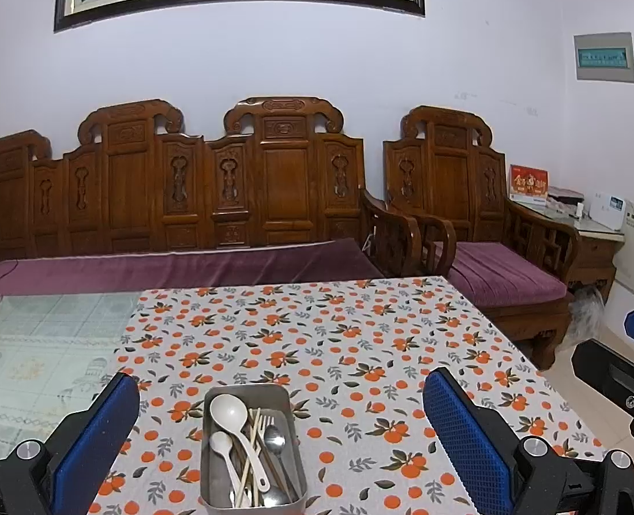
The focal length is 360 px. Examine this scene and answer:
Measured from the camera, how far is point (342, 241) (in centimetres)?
154.3

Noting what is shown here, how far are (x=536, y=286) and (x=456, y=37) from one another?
1273 mm

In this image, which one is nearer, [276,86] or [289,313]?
[289,313]

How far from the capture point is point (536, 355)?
135.0 centimetres

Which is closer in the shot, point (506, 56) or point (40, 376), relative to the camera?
point (40, 376)

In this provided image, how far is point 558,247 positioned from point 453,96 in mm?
881

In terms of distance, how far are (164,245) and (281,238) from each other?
1.694 feet

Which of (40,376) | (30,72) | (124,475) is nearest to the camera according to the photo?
(124,475)

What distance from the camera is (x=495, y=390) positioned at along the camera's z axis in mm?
558

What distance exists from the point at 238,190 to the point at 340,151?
0.484 meters

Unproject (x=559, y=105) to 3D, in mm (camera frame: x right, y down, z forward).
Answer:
(1512, -940, 1656)

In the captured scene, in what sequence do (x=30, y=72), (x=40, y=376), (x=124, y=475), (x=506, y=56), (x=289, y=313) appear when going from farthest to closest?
(x=506, y=56), (x=30, y=72), (x=289, y=313), (x=40, y=376), (x=124, y=475)

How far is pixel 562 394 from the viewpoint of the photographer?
118.3cm

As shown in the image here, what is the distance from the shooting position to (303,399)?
0.544 meters

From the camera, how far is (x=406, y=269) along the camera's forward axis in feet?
3.561

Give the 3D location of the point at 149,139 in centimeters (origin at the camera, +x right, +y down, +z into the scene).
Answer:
(-73.0, -53.2, 138.5)

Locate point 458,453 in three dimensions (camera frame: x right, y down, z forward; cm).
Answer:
(4.0, 5.2, 8.0)

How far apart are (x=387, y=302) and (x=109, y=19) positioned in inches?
67.16

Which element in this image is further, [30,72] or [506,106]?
[506,106]

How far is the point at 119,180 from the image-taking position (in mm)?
1388

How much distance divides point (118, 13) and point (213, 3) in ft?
1.502

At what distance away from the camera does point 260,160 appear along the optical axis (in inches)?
58.72

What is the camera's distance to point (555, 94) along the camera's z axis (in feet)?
5.352
